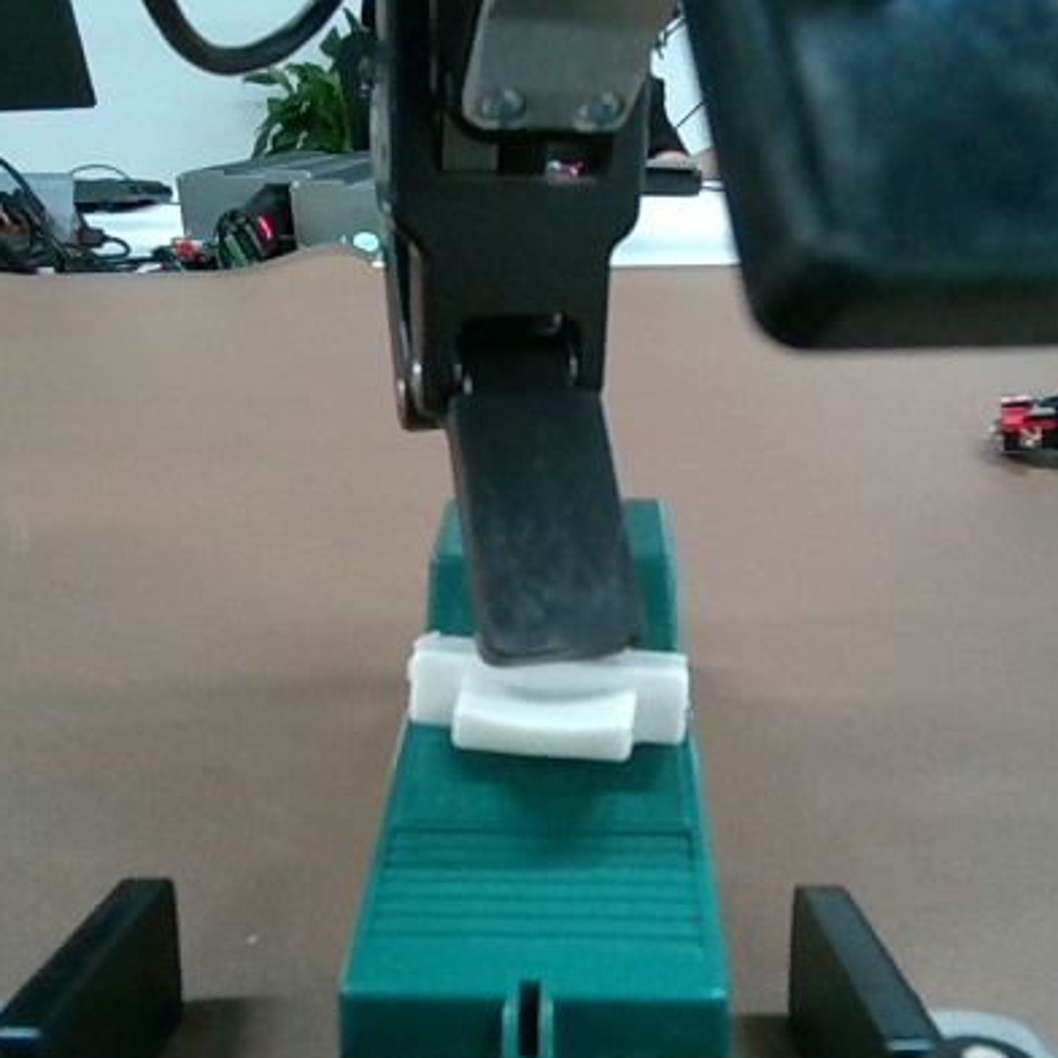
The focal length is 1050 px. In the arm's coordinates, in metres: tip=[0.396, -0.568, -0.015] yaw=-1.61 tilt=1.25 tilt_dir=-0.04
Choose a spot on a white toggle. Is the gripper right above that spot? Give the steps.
White toggle: at (551, 697)
Spot straight below the gripper: (490, 944)
Error right in the picture ≈ 0.010 m
Error up in the picture ≈ -0.001 m
Picture right, in the arm's axes = (cos(yaw), sin(yaw)) = (cos(-1.61), sin(-1.61)) = (-0.039, -0.999)
Picture up, in the arm's axes = (-sin(yaw), cos(yaw)) = (0.999, -0.039)
Move = error right × picture right + error up × picture up = 0.010 × (-0.039, -0.999) + (-0.001) × (0.999, -0.039) = (-0.001, -0.010) m
Goal = tip + move = (0.396, -0.568) + (-0.001, -0.010) = (0.395, -0.578) m
Distance to move = √((-0.001)² + (-0.010)²) = 0.010 m
Lined up (within 0.02 m)? 0.010 < 0.02, so yes
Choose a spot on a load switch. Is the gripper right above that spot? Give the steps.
Load switch: at (535, 902)
Spot straight below the gripper: (490, 944)
Error right in the picture ≈ 0.008 m
Error up in the picture ≈ -0.028 m (measured parallel to the ground, though from here the point appears above the landing spot)
Picture right, in the arm's axes = (cos(yaw), sin(yaw)) = (cos(-1.61), sin(-1.61)) = (-0.039, -0.999)
Picture up, in the arm's axes = (-sin(yaw), cos(yaw)) = (0.999, -0.039)
Move = error right × picture right + error up × picture up = 0.008 × (-0.039, -0.999) + (-0.028) × (0.999, -0.039) = (-0.028, -0.007) m
Goal = tip + move = (0.396, -0.568) + (-0.028, -0.007) = (0.368, -0.575) m
Distance to move = √((-0.028)² + (-0.007)²) = 0.029 m
Lined up (within 0.02 m)? 0.029 ≥ 0.02, so no
